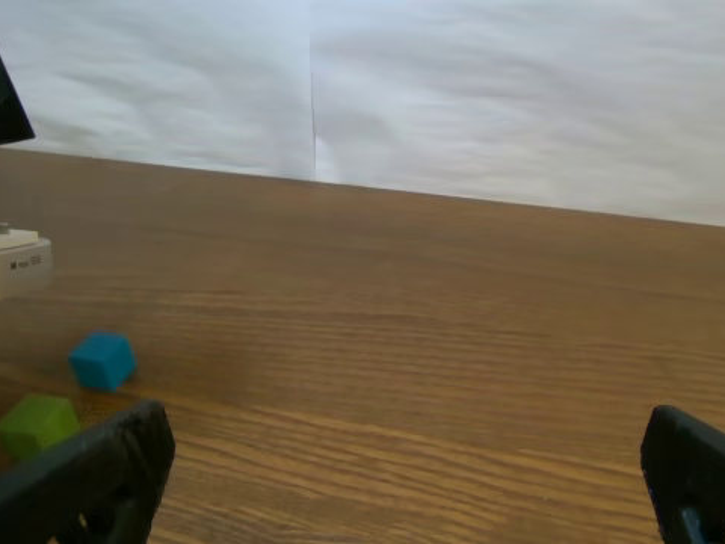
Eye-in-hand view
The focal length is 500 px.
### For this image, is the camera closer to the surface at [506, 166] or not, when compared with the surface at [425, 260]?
No

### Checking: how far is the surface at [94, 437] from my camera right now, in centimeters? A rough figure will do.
The depth is 9cm.

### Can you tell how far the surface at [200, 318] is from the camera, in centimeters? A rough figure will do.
Somewhere near 42cm.

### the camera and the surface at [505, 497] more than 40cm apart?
No

